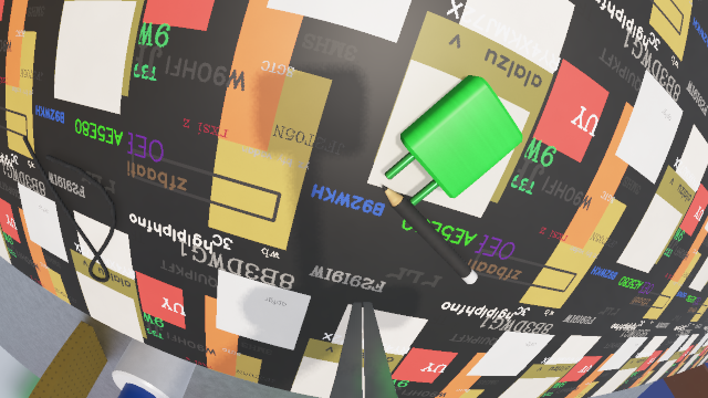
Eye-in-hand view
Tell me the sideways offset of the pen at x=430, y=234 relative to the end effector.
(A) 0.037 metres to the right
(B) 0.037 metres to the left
A
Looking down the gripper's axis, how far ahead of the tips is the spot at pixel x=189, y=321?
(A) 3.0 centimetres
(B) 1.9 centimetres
A
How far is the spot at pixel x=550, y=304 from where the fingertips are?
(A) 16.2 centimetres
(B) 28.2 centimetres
A
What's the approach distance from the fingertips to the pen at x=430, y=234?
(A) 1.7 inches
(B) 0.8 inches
B
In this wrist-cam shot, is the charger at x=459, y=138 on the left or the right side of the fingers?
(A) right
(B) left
A
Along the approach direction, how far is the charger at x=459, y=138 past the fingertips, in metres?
0.008 metres
